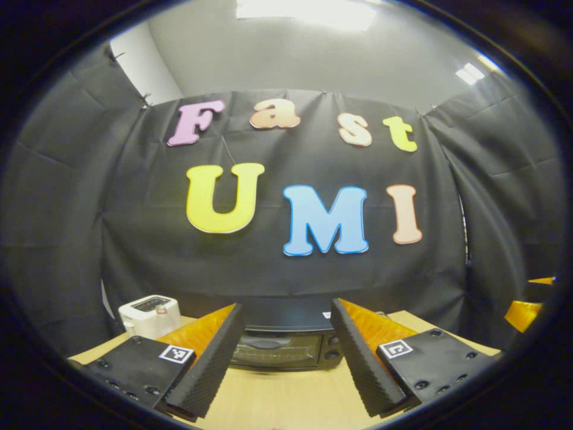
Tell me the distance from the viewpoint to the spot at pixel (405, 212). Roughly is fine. approx. 836 mm
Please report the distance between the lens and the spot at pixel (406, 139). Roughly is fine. approx. 948 mm
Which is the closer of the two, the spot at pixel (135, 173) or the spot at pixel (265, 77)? the spot at pixel (135, 173)
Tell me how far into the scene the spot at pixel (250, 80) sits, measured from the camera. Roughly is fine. approx. 1646 mm
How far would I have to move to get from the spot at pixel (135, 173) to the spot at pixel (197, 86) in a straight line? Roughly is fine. approx. 1725 mm
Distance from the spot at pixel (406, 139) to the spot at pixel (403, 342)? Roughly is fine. approx. 1286 mm
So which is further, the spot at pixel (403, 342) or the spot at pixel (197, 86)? the spot at pixel (197, 86)
